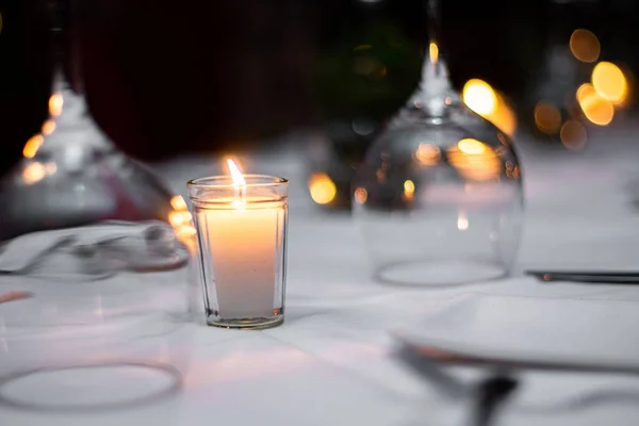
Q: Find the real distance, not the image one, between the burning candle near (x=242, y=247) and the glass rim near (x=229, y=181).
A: 3.7cm
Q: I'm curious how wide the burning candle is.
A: 4.2cm
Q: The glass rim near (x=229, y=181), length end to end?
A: 5.1cm
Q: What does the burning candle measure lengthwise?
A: 8.2cm
